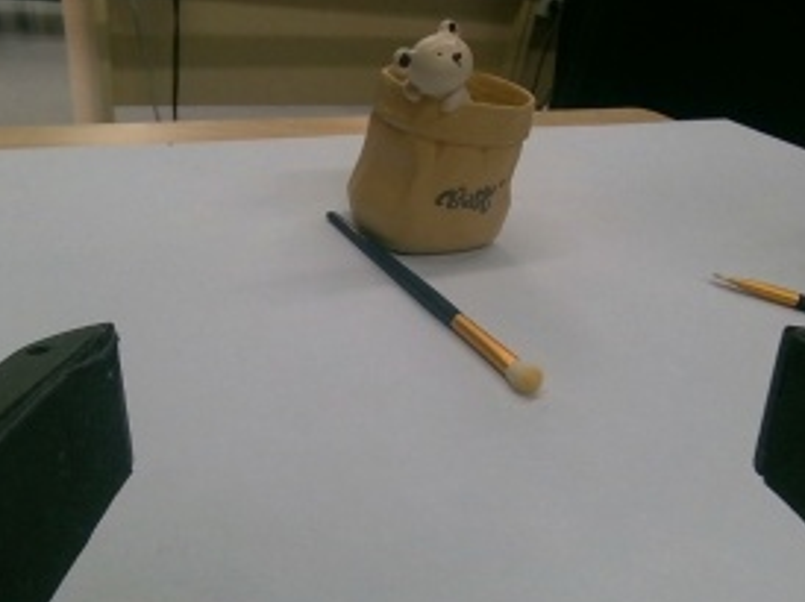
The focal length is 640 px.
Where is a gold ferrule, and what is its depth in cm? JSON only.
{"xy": [495, 353], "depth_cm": 25.2}
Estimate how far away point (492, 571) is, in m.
0.176
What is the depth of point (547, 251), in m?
0.350
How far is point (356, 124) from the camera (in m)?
0.549
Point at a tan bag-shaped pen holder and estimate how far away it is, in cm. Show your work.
Position in the image: (439, 157)
Edge pixels: (366, 142), (508, 180)
Size in pixels = √((508 − 366)² + (180 − 142)²) = 147 px
Actual size ≈ 7.2 cm
Depth = focal length × actual size ÷ size in pixels = 640 × 7.2 ÷ 147 = 31.3 cm
